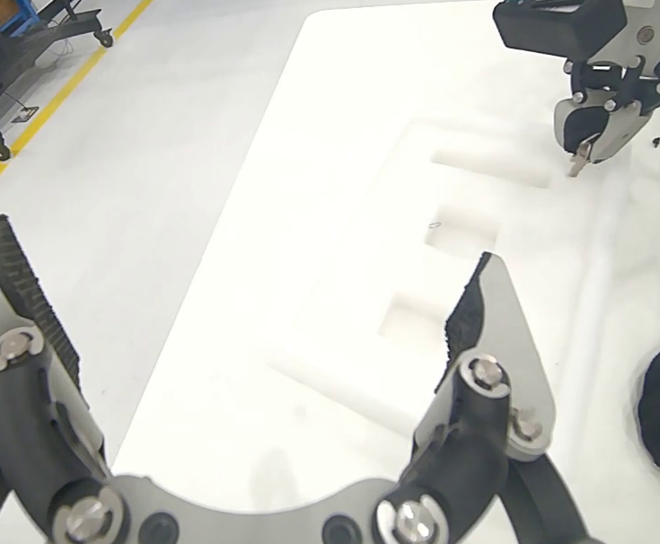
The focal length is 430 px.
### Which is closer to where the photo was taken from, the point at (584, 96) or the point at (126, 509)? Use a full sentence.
In the comparison between the point at (584, 96) and the point at (126, 509), the closer to the camera is the point at (126, 509).

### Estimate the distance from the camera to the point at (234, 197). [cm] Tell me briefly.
The point at (234, 197) sits 45.0 centimeters from the camera.

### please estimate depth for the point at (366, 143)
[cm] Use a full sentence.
By my estimate, the point at (366, 143) is 47.4 centimeters from the camera.

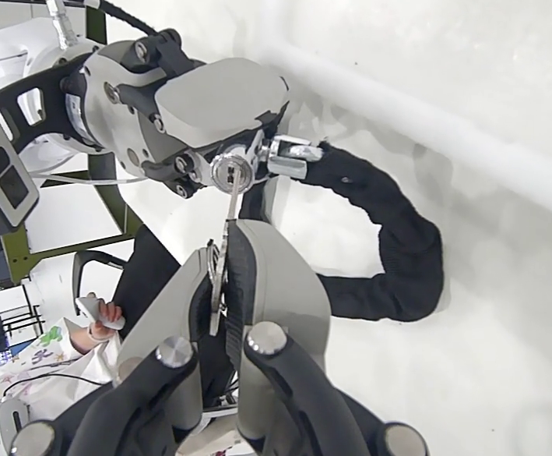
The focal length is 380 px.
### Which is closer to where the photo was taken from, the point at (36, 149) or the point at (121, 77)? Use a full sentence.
In the comparison between the point at (36, 149) and the point at (121, 77), the closer to the camera is the point at (121, 77).

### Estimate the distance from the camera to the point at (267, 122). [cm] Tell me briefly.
The point at (267, 122) sits 15.5 centimeters from the camera.

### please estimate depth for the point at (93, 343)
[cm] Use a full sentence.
By my estimate, the point at (93, 343) is 91.0 centimeters from the camera.

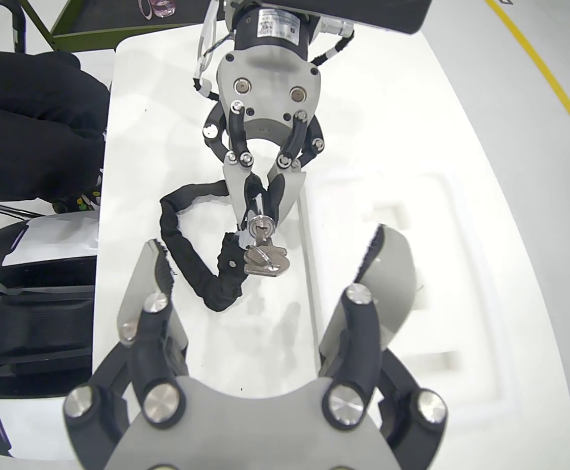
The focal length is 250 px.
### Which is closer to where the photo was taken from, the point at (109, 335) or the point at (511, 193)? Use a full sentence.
In the comparison between the point at (109, 335) and the point at (511, 193), the closer to the camera is the point at (109, 335).

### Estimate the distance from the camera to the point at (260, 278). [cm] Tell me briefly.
The point at (260, 278) sits 31.9 centimeters from the camera.

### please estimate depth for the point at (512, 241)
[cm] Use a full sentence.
By my estimate, the point at (512, 241) is 34.7 centimeters from the camera.

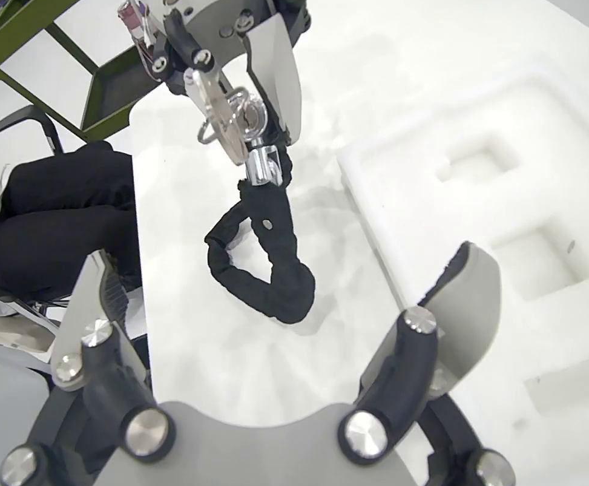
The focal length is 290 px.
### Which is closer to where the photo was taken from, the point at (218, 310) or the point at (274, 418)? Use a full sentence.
In the comparison between the point at (218, 310) and the point at (274, 418), the closer to the camera is the point at (274, 418).

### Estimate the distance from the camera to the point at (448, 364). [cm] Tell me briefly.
The point at (448, 364) sits 7.8 centimeters from the camera.

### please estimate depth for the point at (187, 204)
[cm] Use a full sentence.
By my estimate, the point at (187, 204) is 39.9 centimeters from the camera.

